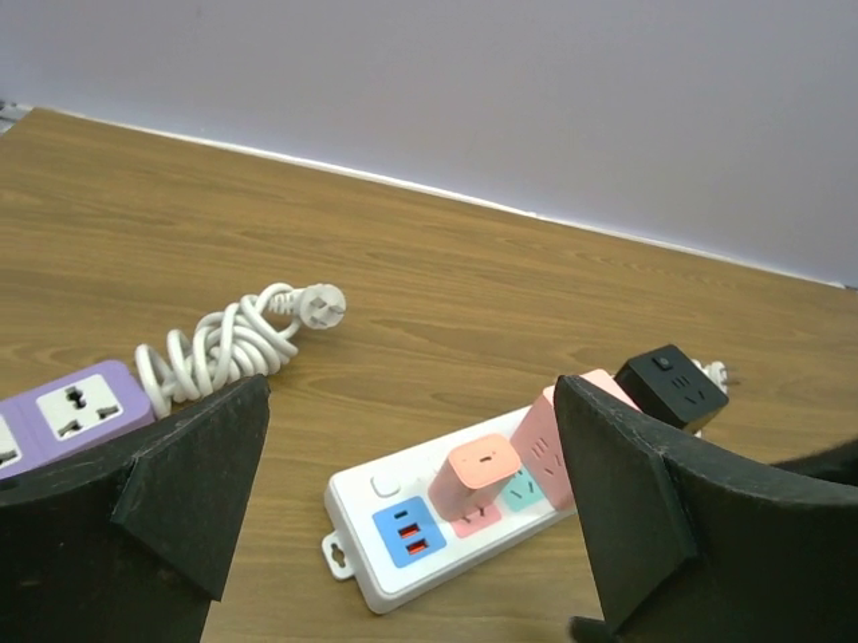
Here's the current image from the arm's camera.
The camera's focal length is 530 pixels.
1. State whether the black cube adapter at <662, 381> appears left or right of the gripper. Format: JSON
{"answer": "right"}
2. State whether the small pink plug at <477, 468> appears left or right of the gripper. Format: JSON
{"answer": "right"}
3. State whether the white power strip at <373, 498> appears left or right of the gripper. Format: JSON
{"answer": "left"}
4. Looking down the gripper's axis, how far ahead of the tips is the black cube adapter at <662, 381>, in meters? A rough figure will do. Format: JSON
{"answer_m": 0.12}
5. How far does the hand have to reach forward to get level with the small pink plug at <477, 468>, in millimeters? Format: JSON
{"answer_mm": 42}
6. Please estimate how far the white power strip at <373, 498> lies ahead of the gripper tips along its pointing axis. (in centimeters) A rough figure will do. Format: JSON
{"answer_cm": 3}
